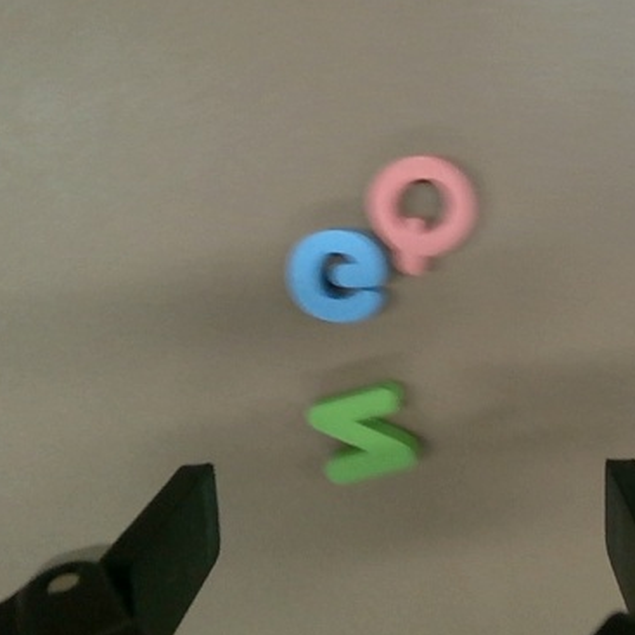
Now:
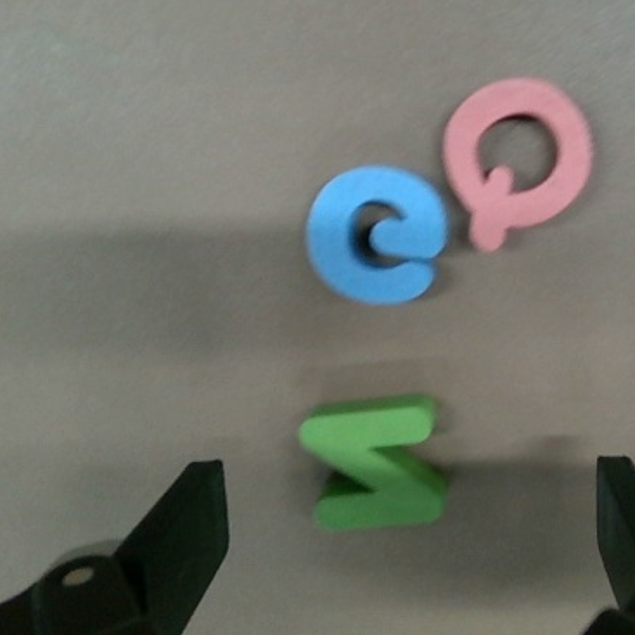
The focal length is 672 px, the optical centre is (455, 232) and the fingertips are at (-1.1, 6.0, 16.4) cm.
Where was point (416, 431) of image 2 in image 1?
[389, 406]
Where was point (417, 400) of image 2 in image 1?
[387, 385]
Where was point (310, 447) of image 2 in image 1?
[315, 425]
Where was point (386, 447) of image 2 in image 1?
[369, 420]
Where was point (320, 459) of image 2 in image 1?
[324, 433]
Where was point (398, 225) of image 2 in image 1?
[350, 267]
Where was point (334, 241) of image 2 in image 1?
[307, 283]
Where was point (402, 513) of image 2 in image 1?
[389, 465]
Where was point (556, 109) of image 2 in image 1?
[442, 174]
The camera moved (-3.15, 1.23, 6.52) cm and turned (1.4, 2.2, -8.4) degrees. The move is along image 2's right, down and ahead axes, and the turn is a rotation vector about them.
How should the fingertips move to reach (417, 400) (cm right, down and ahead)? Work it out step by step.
Match in image 1: (387, 385)
Lens distortion: small
With the camera's turn undone = (387, 385) rotated by (-1.4, -2.2, 8.4) degrees = (337, 390)
Parallax in x = 337 - 417 = -80 px
Pixels from centre = 337 - 455 = -118 px
Depth = (focal length · move right - pixels from centre · move ahead) / parallax = (672 · (-3.15) - (-118) · 6.52) / (-80) = (-2116.8 - (-769.36)) / (-80) = -1347.44 / (-80) = 16.8 cm
Right of the camera = (x - centre x) · depth / focal length = (417 - 455) · 16.8 / 672 = -0.9 cm
Down from the camera = (y - centre y) · depth / focal length = (400 - 232) · 16.8 / 672 = 4.2 cm
From the fingertips = (right, down, depth) - fingertips = (-0.9, 4.2, 16.8) - (-1.1, 6.0, 16.4) = (0.2, -1.8, 0.4) cm
Is that point where the fingertips would close? maybe
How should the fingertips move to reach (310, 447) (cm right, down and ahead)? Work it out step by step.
Match in image 1: (315, 425)
Lens distortion: small
With the camera's turn undone = (315, 425) rotated by (-1.4, -2.2, 8.4) degrees = (258, 420)
Parallax in x = 258 - 310 = -52 px
Pixels from centre = 258 - 455 = -197 px
Depth = (focal length · move right - pixels from centre · move ahead) / parallax = (672 · (-3.15) - (-197) · 6.52) / (-52) = (-2116.8 - (-1284.44)) / (-52) = -832.36 / (-52) = 16.0 cm
Right of the camera = (x - centre x) · depth / focal length = (310 - 455) · 16.0 / 672 = -3.5 cm
Down from the camera = (y - centre y) · depth / focal length = (447 - 232) · 16.0 / 672 = 5.1 cm
From the fingertips = (right, down, depth) - fingertips = (-3.5, 5.1, 16.0) - (-1.1, 6.0, 16.4) = (-2.4, -0.9, -0.4) cm
Is that point where the fingertips would close? maybe
